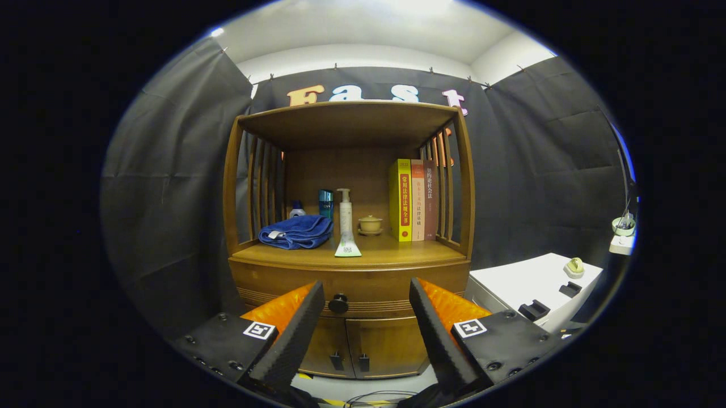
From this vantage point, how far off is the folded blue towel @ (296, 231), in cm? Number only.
44.6
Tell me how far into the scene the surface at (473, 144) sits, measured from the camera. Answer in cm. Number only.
103.0
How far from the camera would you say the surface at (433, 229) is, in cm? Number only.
51.6
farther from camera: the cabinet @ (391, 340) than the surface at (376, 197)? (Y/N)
N
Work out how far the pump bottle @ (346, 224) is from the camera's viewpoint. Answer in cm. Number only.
63.8
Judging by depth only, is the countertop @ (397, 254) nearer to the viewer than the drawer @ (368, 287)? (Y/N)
N
